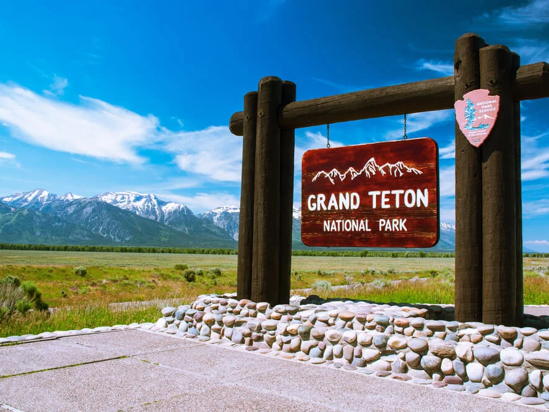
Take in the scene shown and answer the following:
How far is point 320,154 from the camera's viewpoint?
24.8 feet

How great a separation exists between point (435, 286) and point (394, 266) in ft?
159

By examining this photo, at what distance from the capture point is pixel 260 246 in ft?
24.9

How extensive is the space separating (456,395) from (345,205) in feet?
11.1

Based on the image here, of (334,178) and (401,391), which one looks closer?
(401,391)

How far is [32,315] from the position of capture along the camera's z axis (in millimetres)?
9211

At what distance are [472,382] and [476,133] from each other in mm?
3068

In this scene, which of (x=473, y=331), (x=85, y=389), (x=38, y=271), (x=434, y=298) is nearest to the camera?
(x=85, y=389)

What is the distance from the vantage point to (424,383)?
16.3 feet

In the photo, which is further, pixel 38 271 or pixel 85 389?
pixel 38 271

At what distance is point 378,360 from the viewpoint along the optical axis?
5580 millimetres

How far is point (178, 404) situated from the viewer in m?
4.09

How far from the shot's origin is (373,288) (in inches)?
631

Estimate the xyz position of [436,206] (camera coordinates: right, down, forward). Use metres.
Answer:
(2.35, 0.00, 6.47)

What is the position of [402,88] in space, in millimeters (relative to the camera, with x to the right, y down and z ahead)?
(1896, -1745, 6617)

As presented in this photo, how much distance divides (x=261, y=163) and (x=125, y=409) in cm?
460

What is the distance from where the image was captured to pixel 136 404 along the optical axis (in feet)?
13.4

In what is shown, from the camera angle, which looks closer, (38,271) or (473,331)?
(473,331)

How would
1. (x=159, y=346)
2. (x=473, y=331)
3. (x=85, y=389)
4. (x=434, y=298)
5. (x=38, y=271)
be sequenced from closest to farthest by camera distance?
(x=85, y=389), (x=473, y=331), (x=159, y=346), (x=434, y=298), (x=38, y=271)

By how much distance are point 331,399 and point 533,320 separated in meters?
3.85

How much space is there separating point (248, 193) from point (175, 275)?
27707 millimetres

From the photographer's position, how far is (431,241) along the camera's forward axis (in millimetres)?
6409

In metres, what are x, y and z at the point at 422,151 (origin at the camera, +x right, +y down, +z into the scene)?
(2.20, -0.81, 6.62)
